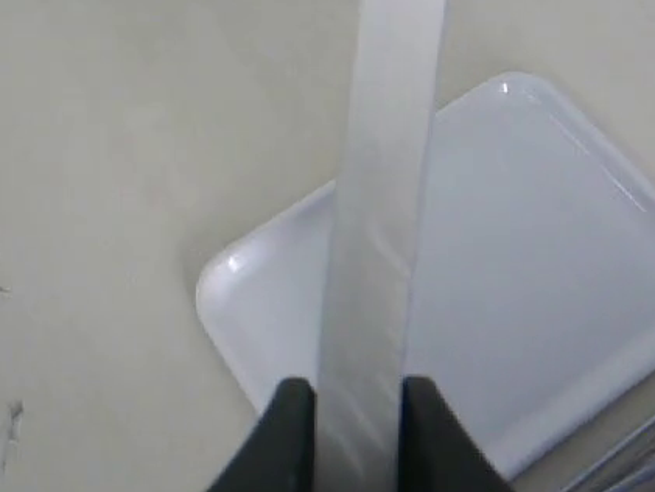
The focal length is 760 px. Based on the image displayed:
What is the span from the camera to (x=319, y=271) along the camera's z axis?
1.504ft

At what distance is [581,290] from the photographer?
438 mm

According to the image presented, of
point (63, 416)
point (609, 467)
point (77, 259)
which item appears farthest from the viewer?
point (77, 259)

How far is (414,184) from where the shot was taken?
3.58 inches

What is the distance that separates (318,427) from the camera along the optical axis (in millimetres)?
95

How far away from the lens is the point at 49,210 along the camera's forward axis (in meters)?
0.49

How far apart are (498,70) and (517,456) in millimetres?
246

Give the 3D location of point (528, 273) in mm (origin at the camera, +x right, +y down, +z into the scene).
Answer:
(118, 16, 445)

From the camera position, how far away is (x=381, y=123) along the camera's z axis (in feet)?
0.30

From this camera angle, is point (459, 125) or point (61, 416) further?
point (459, 125)

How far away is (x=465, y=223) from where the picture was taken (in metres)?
0.46

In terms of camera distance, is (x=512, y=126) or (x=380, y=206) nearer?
(x=380, y=206)

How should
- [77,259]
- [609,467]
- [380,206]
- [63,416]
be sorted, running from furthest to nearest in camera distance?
[77,259]
[63,416]
[609,467]
[380,206]

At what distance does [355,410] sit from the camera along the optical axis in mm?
94

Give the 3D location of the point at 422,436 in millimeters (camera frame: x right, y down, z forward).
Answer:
(12, 24, 96)

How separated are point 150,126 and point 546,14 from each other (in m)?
0.28

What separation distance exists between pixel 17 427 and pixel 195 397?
0.328 feet

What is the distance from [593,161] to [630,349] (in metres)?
0.12

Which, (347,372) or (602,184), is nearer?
(347,372)

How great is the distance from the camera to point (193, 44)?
53.2 cm

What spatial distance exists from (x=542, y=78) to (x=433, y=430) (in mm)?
436

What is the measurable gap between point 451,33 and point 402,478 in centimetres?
45.7

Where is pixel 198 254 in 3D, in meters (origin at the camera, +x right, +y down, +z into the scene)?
(-0.079, 0.005, 0.472)
